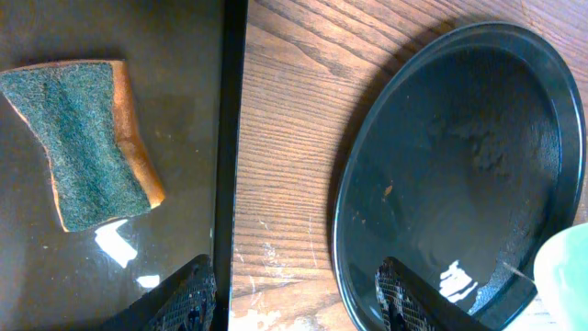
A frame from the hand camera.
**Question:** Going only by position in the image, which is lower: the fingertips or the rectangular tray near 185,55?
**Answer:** the fingertips

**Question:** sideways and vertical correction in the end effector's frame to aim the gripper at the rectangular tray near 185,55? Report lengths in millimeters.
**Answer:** left 72 millimeters, then up 51 millimeters

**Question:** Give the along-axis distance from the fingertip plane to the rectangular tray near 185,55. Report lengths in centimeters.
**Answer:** 13.6 centimeters

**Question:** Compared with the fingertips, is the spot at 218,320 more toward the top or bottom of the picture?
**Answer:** bottom

